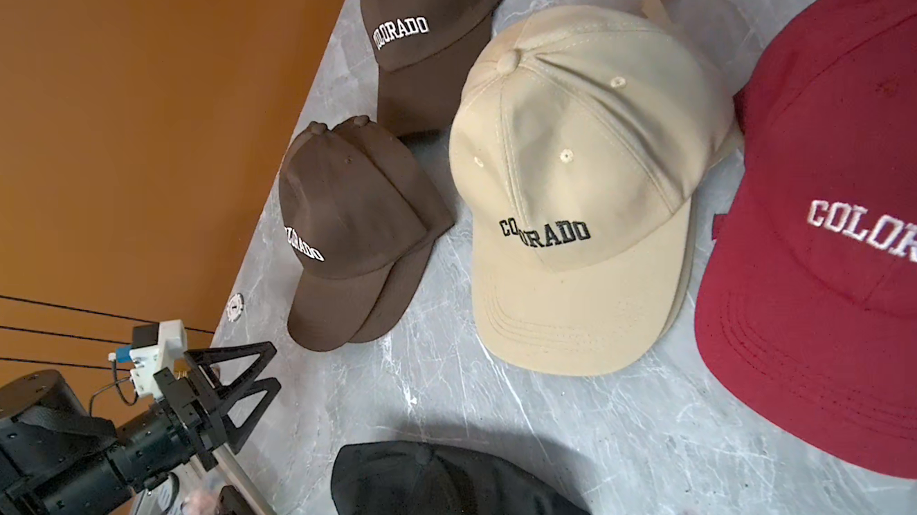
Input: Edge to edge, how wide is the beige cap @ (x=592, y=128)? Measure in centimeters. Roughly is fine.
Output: Around 18cm across.
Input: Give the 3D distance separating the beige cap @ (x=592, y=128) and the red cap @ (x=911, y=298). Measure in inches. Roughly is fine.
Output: About 7in, straight-line.
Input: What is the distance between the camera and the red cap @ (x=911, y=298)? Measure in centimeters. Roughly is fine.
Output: Roughly 22cm from the viewpoint.
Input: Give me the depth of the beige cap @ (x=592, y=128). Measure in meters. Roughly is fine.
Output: Looks like 0.30m.
